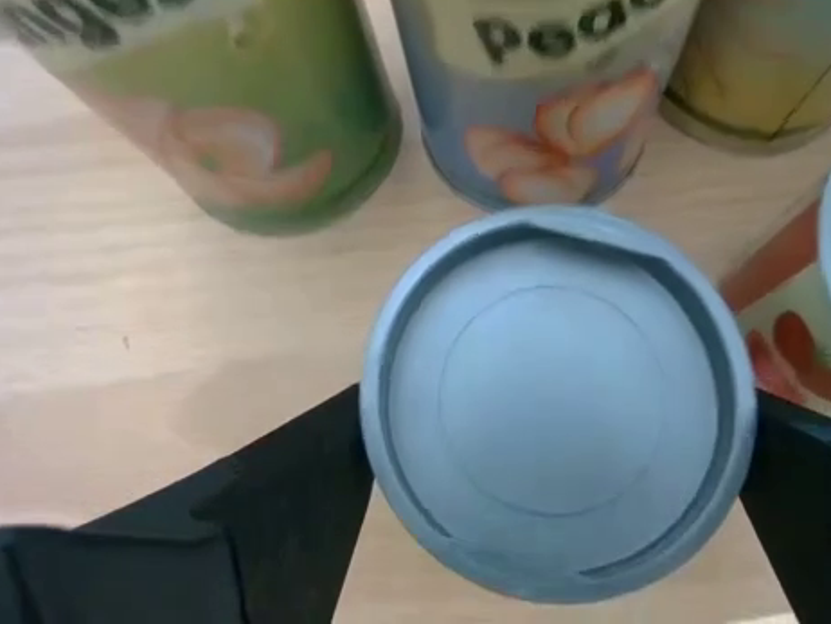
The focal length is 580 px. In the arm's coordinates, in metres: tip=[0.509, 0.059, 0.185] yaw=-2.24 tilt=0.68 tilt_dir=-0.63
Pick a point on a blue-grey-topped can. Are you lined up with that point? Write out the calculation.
Blue-grey-topped can: pixel (560, 428)
Spot straight below the gripper: (559, 403)
Error right in the image ≈ -0.001 m
Error up in the image ≈ -0.006 m
Image right, in the arm's axes = (cos(yaw), sin(yaw)) = (cos(-2.24), sin(-2.24)) = (-0.620, -0.784)
Image up, in the arm's axes = (-sin(yaw), cos(yaw)) = (0.784, -0.620)
Move = error right · image right + error up · image up = -0.001 · (-0.620, -0.784) + (-0.006) · (0.784, -0.620) = (-0.004, 0.005) m
Goal = tip + move = (0.509, 0.059) + (-0.004, 0.005) = (0.505, 0.064) m
Distance to move = √((-0.004)² + 0.005²) = 0.006 m
Lined up (within 0.02 m)? 0.006 < 0.02, so yes
